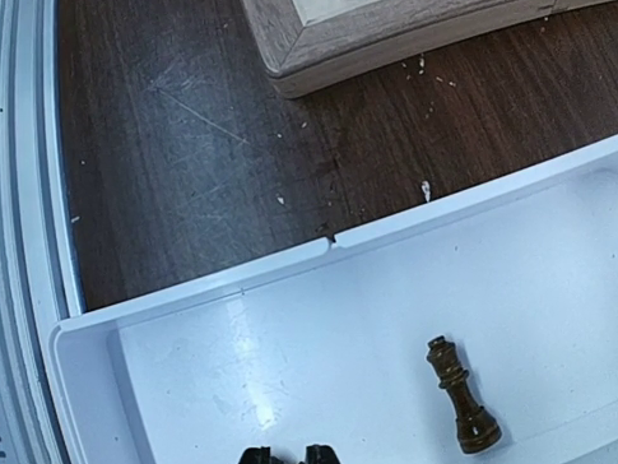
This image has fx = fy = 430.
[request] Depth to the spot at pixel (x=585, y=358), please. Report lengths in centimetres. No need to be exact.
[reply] roughly 15 cm
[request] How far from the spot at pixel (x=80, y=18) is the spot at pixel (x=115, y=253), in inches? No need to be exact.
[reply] roughly 7 in
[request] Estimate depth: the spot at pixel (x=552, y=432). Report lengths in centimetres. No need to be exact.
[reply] roughly 15 cm
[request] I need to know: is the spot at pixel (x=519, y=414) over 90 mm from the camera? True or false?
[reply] true
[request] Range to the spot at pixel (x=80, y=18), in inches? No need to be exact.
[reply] roughly 9 in
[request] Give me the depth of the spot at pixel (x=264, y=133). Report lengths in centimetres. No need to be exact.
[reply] roughly 20 cm
